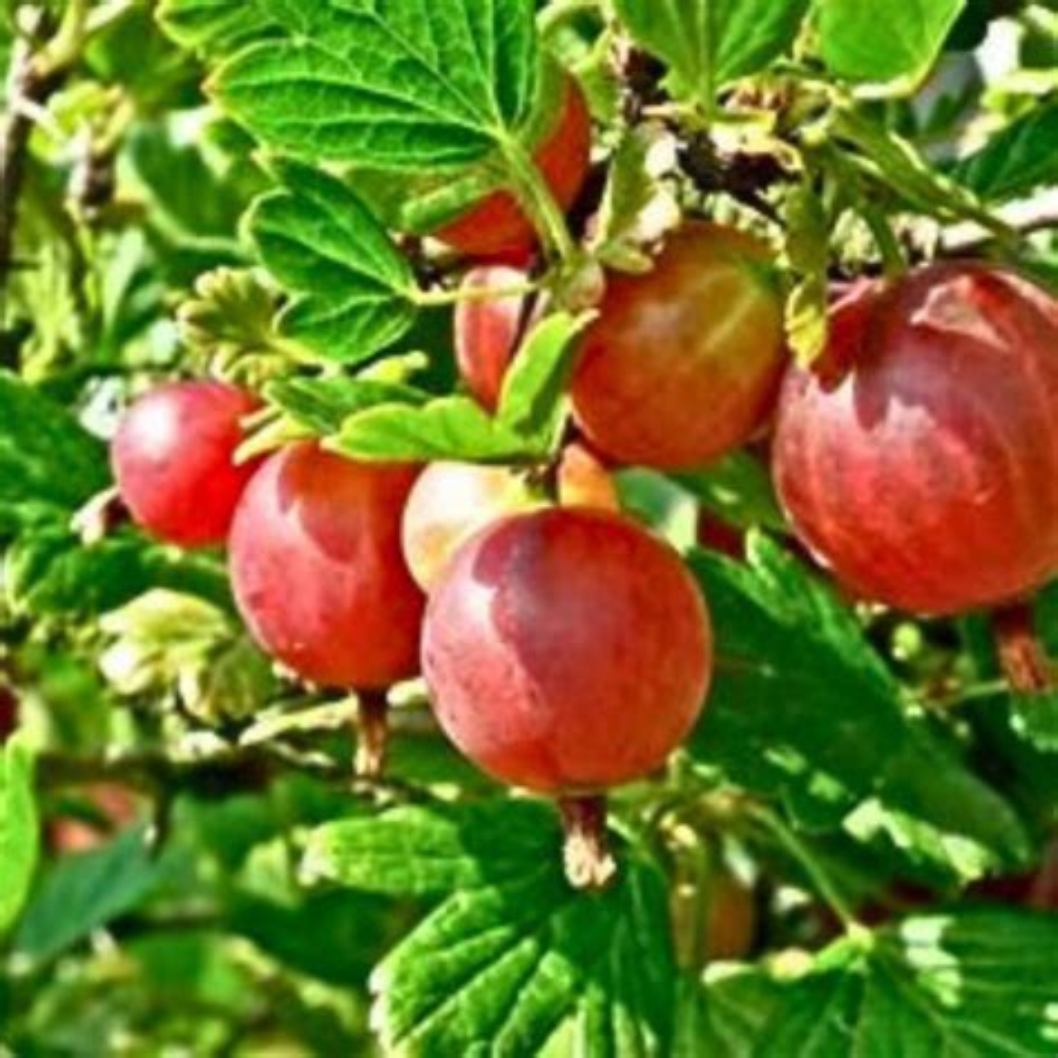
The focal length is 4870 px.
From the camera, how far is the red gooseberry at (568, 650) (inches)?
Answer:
Around 12 in.
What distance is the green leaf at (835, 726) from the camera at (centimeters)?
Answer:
35 cm, roughly.
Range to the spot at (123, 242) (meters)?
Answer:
Depth: 0.42 m.
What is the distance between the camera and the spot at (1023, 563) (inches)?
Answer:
The camera is 11 in from the spot at (1023, 563).
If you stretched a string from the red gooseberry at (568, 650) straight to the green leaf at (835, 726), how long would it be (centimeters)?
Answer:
Roughly 7 cm.
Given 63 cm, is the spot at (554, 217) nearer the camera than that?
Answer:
Yes
